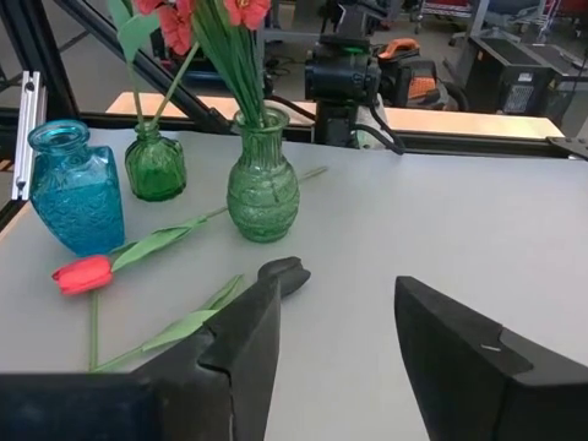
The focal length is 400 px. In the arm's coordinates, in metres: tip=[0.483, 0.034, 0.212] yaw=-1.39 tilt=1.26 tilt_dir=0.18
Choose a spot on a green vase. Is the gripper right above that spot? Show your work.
Green vase: at (262, 185)
Spot straight below the gripper: below the picture
Offset right in the picture ≈ -0.050 m
Offset up in the picture ≈ 0.248 m
Picture right, in the arm's axes = (cos(yaw), sin(yaw)) = (cos(-1.39), sin(-1.39)) = (0.180, -0.984)
Picture up, in the arm's axes = (-sin(yaw), cos(yaw)) = (0.984, 0.180)
Move = offset right × picture right + offset up × picture up = -0.050 × (0.180, -0.984) + 0.248 × (0.984, 0.180) = (0.235, 0.094) m
New position = tip + move = (0.483, 0.034) + (0.235, 0.094) = (0.718, 0.128) m
Length of the move = √(0.235² + 0.094²) = 0.253 m
Lined up (within 0.02 m)? 0.253 ≥ 0.02, so no
